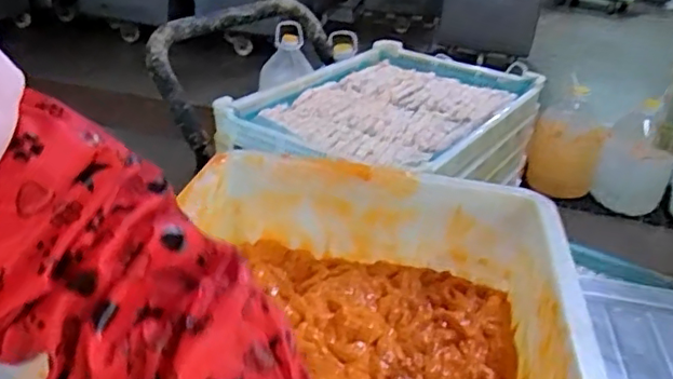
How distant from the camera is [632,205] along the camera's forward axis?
2684 millimetres

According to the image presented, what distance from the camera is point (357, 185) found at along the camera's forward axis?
721 millimetres

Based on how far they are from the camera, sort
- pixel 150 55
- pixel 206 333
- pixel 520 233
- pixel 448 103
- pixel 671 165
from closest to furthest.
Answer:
pixel 206 333, pixel 520 233, pixel 150 55, pixel 448 103, pixel 671 165

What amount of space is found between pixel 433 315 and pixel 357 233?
133mm

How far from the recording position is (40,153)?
27.8 cm

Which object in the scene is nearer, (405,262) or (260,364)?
(260,364)

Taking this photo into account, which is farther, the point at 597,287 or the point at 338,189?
the point at 597,287

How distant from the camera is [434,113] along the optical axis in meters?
1.20

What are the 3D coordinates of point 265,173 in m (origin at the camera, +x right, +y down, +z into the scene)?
(-0.082, -0.019, 0.733)

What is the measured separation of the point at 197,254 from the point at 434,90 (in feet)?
3.46

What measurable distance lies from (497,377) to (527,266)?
0.512ft

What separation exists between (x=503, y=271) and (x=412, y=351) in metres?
0.17

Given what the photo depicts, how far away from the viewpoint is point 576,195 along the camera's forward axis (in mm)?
2745

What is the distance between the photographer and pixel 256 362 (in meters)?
0.27

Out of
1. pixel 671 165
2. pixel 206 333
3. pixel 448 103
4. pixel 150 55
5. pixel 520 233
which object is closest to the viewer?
pixel 206 333

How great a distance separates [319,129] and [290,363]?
836mm

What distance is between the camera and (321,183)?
28.65 inches

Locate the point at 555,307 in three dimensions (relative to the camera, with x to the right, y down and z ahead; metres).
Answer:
(0.193, 0.103, 0.560)

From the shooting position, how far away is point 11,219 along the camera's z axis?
0.27 m

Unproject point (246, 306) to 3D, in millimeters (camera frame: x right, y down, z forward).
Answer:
(-39, 50, 274)

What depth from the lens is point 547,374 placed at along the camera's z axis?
51.6 centimetres

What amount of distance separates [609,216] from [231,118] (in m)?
2.18

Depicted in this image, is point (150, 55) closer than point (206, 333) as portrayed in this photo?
No
